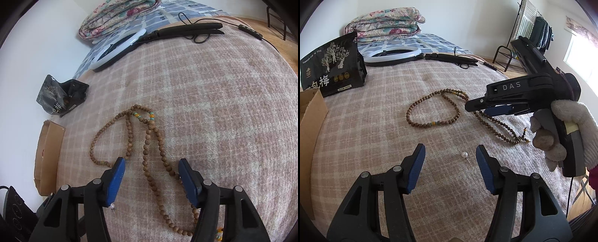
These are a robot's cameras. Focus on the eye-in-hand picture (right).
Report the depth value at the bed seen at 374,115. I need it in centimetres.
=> Approximately 17.3 centimetres
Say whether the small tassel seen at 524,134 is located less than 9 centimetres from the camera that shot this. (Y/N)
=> N
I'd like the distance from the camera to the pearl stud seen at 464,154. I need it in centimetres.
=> Approximately 15.4 centimetres
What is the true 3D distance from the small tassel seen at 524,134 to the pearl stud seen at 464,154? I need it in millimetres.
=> Approximately 141 millimetres
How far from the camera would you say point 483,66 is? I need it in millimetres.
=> Approximately 459 millimetres
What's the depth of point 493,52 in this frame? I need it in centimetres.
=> Approximately 182.6 centimetres
